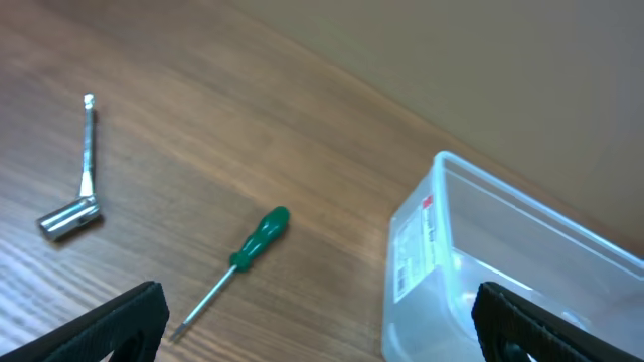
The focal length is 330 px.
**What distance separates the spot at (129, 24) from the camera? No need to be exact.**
40 centimeters or so.

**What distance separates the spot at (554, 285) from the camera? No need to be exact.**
39 centimeters or so.

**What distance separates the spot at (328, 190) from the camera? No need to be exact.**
36 centimeters or so.

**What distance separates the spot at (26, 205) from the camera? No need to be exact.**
21 centimeters or so.

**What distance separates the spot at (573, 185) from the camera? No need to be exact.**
63 centimeters or so.

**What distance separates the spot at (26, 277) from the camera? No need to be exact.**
19 centimeters or so.

